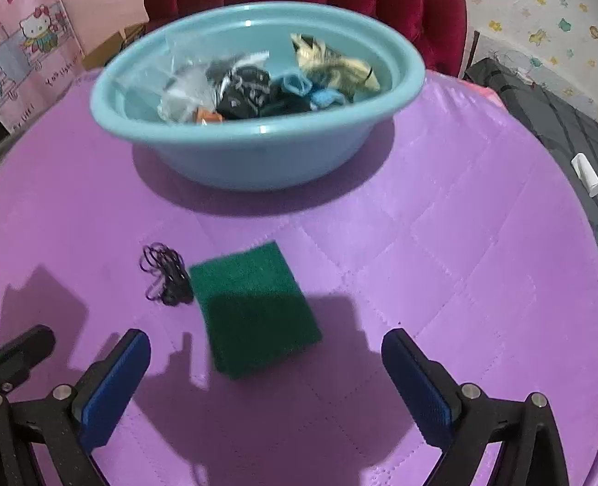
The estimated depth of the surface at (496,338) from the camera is 16.0 cm.
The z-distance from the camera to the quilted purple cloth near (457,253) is 19.4 cm.
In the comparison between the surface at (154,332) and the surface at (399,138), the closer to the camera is the surface at (154,332).
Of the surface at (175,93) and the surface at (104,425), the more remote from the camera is the surface at (175,93).
